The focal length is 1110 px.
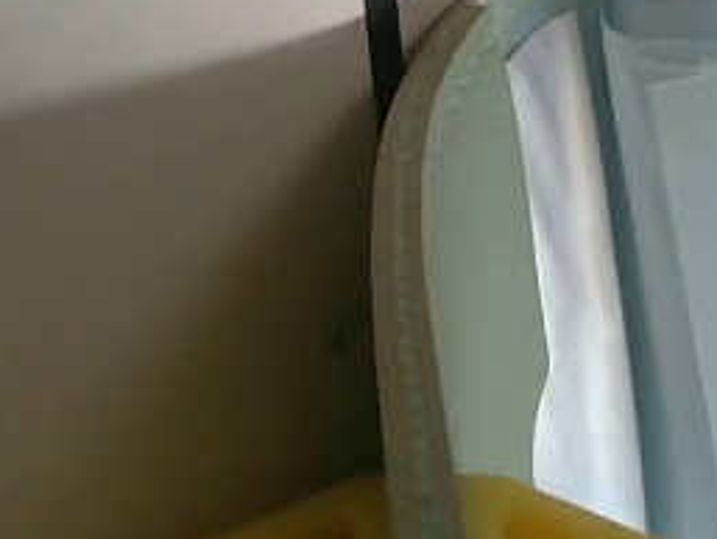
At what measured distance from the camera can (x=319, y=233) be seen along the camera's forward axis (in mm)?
84

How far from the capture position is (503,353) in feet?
0.33

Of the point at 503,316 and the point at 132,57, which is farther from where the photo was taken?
the point at 503,316

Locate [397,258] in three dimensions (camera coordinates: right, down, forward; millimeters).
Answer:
(3, -1, 80)

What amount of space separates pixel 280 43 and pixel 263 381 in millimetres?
25

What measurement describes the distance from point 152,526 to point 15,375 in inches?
0.70

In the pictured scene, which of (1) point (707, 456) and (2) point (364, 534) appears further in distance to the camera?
(1) point (707, 456)

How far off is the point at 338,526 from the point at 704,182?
0.172 ft

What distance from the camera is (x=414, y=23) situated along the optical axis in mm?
86

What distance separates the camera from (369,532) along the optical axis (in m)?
0.08

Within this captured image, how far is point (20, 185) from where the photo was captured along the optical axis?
6.2cm

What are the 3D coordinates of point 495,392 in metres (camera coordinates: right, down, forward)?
(0.012, 0.011, 0.101)

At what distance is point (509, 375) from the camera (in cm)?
10.2

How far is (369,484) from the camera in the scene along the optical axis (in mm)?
91

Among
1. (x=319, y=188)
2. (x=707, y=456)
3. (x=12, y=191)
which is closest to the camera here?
(x=12, y=191)

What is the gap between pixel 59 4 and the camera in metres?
0.06

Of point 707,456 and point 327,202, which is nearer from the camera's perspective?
point 327,202

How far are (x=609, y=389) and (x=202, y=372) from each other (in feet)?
0.19

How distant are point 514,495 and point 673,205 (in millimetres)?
38

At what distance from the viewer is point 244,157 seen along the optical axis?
0.248ft

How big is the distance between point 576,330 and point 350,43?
45 millimetres

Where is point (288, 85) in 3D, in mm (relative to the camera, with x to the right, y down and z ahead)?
(-5, -13, 77)

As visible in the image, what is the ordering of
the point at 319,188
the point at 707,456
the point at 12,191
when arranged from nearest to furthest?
the point at 12,191, the point at 319,188, the point at 707,456
